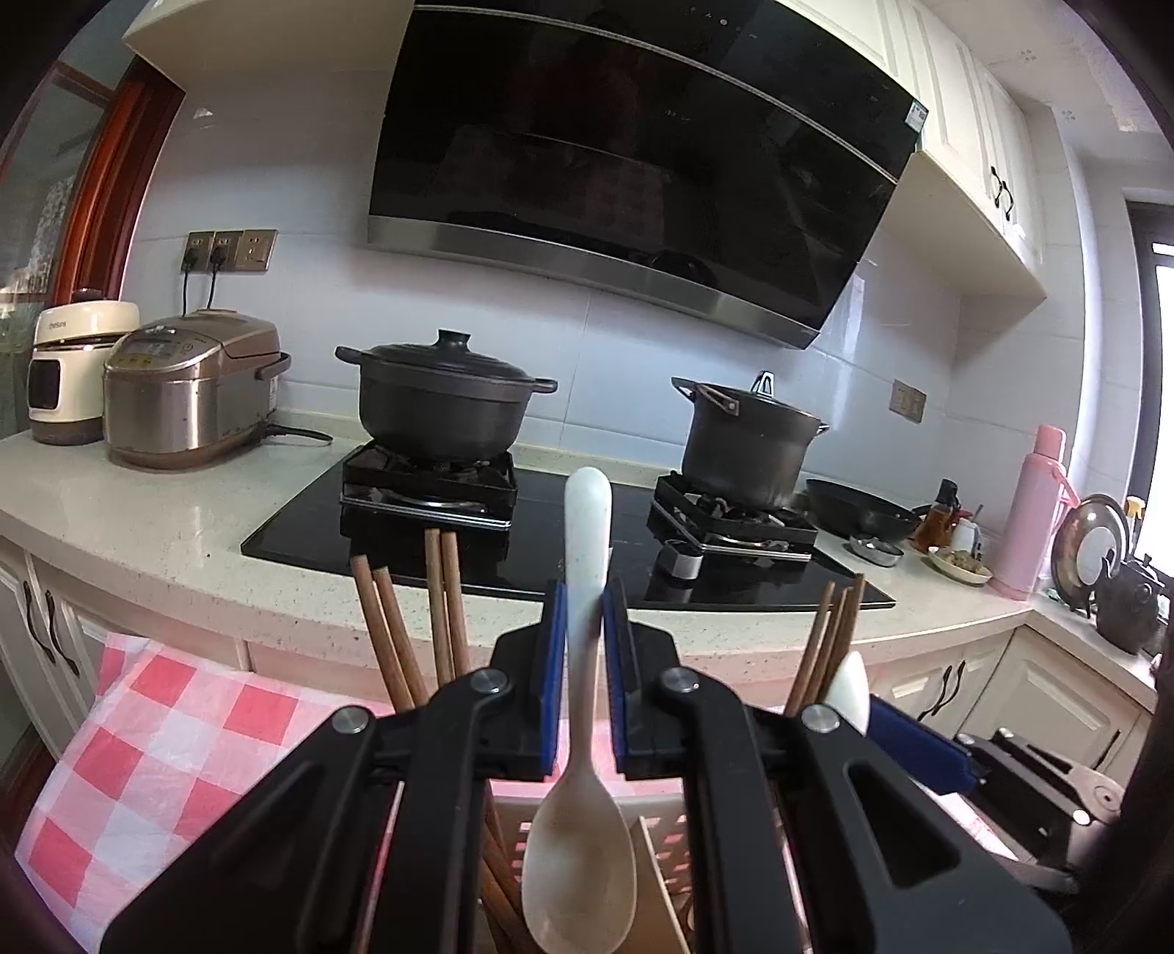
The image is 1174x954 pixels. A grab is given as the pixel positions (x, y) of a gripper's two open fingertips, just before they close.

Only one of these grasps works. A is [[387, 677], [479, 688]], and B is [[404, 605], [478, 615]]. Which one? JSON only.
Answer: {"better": "B", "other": "misses"}

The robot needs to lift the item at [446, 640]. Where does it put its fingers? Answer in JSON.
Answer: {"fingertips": [[397, 629], [487, 621]]}

